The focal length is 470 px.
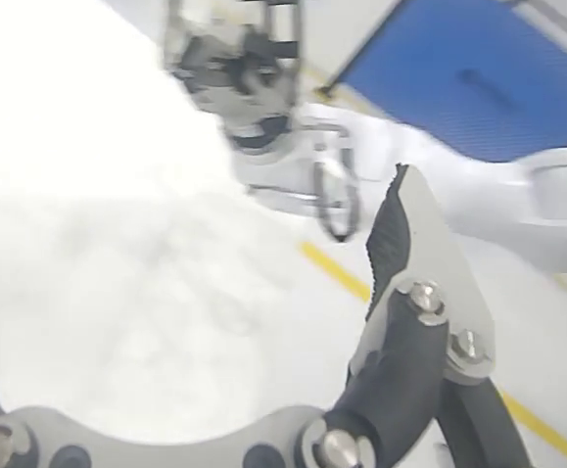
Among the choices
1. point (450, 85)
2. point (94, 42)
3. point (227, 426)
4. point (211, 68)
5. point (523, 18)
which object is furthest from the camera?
point (450, 85)

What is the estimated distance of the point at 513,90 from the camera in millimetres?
3007

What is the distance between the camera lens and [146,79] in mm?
644

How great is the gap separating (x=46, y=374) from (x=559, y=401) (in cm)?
255.5

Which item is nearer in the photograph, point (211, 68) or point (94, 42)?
point (211, 68)

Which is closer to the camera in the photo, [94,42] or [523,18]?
[94,42]

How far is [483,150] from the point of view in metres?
3.236

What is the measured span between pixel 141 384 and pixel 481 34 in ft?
10.141

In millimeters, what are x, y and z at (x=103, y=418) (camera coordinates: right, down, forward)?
(-123, 128, 327)

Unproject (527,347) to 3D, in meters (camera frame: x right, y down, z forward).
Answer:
(1.136, 0.520, 2.581)

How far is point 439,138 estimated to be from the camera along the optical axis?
3.259 metres

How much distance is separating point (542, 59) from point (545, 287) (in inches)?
55.53

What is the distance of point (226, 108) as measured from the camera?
1.099 ft

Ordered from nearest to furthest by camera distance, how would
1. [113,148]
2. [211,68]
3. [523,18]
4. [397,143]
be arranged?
[211,68], [397,143], [113,148], [523,18]

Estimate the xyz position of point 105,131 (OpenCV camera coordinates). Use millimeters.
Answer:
(-202, -114, 506)

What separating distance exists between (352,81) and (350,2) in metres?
0.518

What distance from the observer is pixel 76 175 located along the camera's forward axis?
43.5cm

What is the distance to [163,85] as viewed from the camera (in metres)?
0.665

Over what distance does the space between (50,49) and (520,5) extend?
9.734 feet

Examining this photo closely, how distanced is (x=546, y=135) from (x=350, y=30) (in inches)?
52.64

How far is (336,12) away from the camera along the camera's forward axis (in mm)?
2924

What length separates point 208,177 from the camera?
0.593 m

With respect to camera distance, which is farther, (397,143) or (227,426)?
(397,143)
